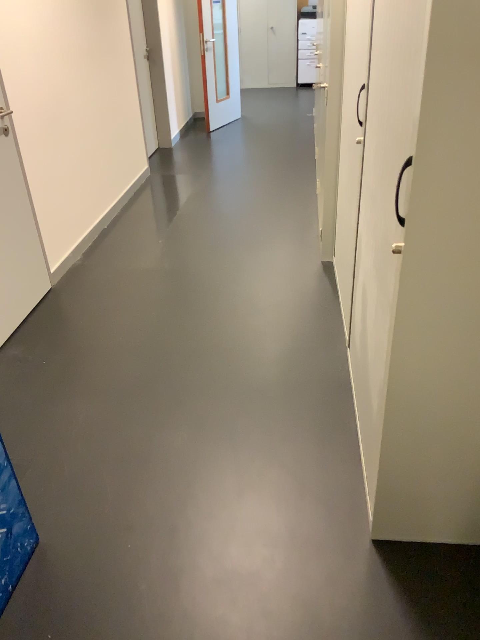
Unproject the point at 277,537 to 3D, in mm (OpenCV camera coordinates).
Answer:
(120, 699, 1652)

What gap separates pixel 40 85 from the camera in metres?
2.97

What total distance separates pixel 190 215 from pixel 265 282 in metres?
1.29

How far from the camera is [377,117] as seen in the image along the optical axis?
1.65 m

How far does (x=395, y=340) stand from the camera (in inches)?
49.6

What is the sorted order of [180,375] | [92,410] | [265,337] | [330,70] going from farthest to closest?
[330,70], [265,337], [180,375], [92,410]

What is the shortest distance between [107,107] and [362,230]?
2849 mm

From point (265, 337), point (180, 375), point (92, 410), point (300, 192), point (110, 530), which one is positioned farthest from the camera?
point (300, 192)

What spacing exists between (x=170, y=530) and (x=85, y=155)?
109 inches

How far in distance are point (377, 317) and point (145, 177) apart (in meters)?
3.88

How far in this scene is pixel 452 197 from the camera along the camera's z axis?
1.07m

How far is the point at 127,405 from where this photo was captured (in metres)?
2.23

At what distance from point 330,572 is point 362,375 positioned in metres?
0.70

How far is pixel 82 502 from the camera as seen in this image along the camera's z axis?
180cm

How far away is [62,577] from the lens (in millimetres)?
1571

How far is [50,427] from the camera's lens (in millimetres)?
2127

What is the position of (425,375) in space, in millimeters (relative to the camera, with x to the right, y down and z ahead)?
(461, 153, 1313)

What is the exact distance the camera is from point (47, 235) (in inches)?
121

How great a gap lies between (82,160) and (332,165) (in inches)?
68.0

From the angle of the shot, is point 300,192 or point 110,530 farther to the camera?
point 300,192

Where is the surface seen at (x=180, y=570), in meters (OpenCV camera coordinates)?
(-0.17, 0.76, 1.57)

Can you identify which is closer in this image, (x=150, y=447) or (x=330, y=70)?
(x=150, y=447)

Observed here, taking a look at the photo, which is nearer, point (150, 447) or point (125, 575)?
point (125, 575)
